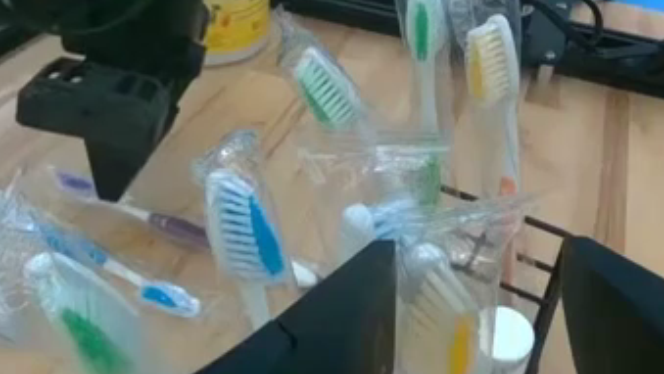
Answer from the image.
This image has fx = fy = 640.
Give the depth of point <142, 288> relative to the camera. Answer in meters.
0.360 meters.
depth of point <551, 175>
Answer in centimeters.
43.8 centimeters.
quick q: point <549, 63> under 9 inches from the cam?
No.
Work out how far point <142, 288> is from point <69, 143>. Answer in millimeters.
147 millimeters.
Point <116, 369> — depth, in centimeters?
13.8 centimeters.
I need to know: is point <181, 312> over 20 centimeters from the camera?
Yes.
